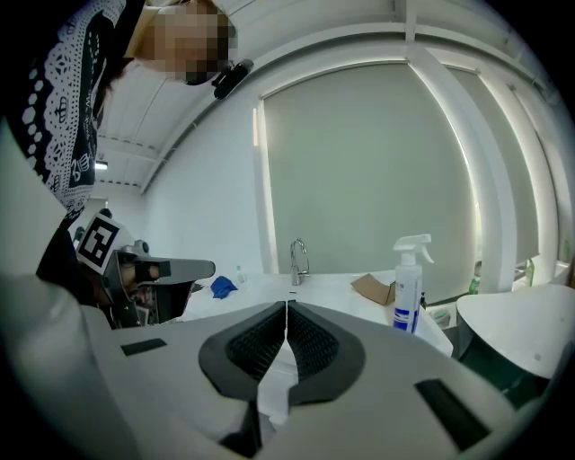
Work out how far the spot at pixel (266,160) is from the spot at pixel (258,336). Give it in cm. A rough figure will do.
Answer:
approx 119cm
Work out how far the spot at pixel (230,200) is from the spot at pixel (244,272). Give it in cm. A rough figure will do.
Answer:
approx 55cm
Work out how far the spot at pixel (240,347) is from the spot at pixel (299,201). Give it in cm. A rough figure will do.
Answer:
approx 93cm
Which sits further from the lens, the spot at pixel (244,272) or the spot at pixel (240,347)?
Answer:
The spot at pixel (244,272) sits farther back.
